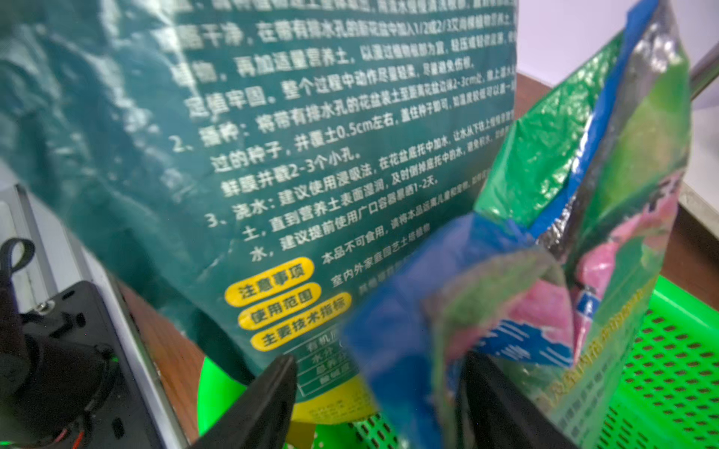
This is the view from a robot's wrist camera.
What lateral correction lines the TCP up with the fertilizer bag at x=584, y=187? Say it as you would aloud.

Three inches right.

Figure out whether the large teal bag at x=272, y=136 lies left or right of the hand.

Left.

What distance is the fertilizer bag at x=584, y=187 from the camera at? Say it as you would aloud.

Four inches.

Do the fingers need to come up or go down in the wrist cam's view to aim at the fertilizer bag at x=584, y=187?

Up.

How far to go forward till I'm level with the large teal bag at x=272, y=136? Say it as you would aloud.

One inch.

